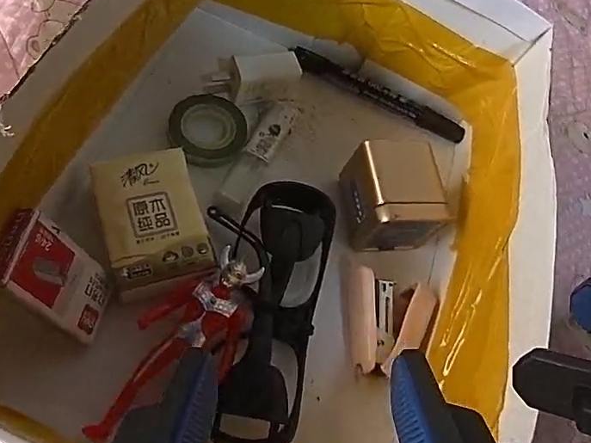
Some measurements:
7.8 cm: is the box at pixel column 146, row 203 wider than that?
No

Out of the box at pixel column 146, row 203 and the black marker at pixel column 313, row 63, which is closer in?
The box

